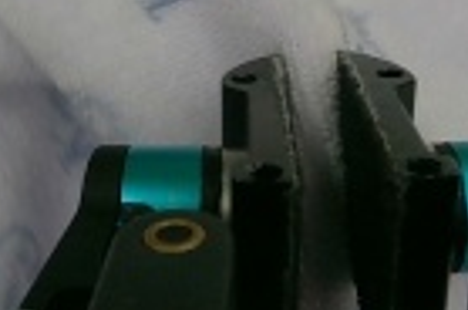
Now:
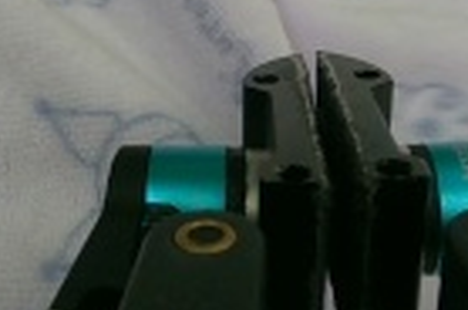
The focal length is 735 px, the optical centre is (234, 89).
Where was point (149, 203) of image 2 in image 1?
on the gripper
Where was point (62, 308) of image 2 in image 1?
on the gripper
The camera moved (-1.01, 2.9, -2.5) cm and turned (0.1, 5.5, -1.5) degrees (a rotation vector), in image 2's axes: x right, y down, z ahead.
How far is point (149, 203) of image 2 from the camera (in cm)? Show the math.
In image 1: it moves with the camera, so can't triangulate
Depth by eye ~ 8.1 cm
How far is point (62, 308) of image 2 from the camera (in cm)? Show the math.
In image 1: it moves with the camera, so can't triangulate
Depth by eye ~ 6.8 cm
